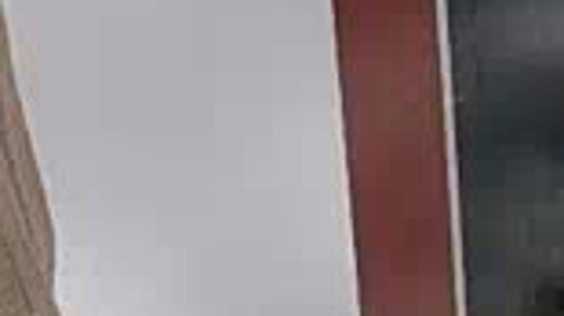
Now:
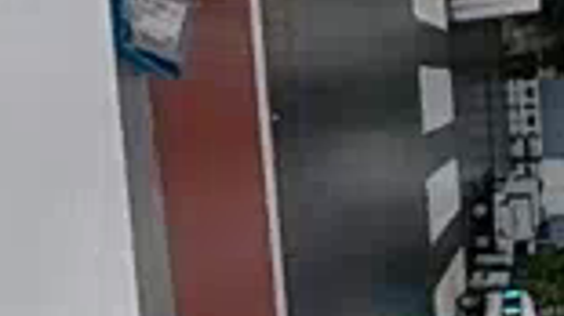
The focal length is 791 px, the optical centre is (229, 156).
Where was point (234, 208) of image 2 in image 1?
[405, 63]
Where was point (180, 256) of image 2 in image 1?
[349, 111]
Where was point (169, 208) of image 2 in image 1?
[338, 63]
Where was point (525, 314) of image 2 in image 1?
out of view
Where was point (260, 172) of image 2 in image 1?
[432, 25]
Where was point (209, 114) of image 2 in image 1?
out of view
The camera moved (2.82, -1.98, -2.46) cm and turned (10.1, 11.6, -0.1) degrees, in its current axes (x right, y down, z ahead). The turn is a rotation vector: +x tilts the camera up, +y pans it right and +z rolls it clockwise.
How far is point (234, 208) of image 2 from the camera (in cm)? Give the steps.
Same point in image 1: (405, 63)
Lens distortion: small
With the camera's turn undone = (405, 63) rotated by (-10.1, -11.6, 0.1) degrees = (241, 204)
Shift in x = 241 - 234 = 7 px, too small to triangulate
Depth by eye: about 291.2 cm
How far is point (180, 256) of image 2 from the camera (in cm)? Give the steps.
Same point in image 1: (349, 111)
Lens distortion: small
With the camera's turn undone = (349, 111) rotated by (-10.1, -11.6, 0.1) degrees = (188, 251)
Shift in x = 188 - 180 = 8 px, too small to triangulate
Depth by eye: about 252.2 cm
